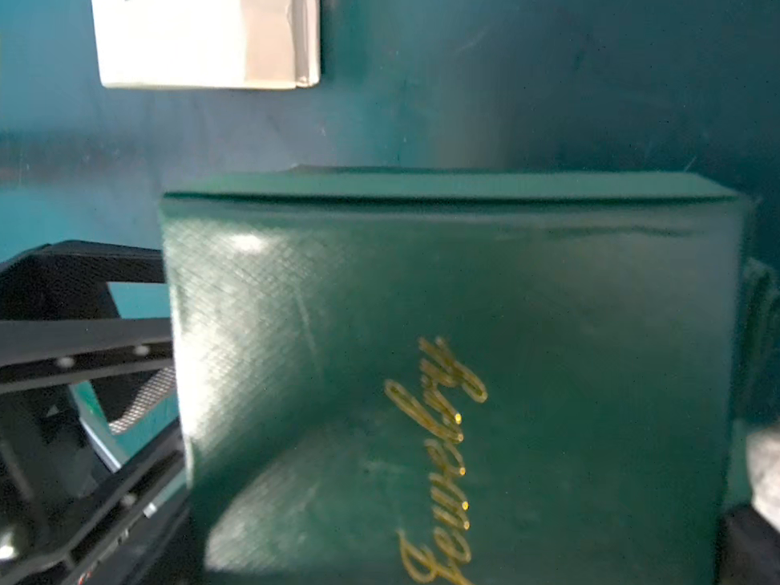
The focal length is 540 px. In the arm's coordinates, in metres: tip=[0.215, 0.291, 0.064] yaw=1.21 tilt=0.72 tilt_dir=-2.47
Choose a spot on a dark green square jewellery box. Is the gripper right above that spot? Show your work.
Dark green square jewellery box: at (458, 349)
Spot straight below the gripper: (466, 532)
Error right in the image ≈ 0.008 m
Error up in the image ≈ 0.036 m
Image right, in the arm's axes = (cos(yaw), sin(yaw)) = (cos(1.21), sin(1.21)) = (0.353, 0.936)
Image up, in the arm's axes = (-sin(yaw), cos(yaw)) = (-0.936, 0.353)
Move = error right × image right + error up × image up = 0.008 × (0.353, 0.936) + 0.036 × (-0.936, 0.353) = (-0.031, 0.020) m
Goal = tip + move = (0.215, 0.291) + (-0.031, 0.020) = (0.184, 0.311) m
Length of the move = √((-0.031)² + 0.020²) = 0.037 m
Lined up (within 0.02 m)? 0.037 ≥ 0.02, so no
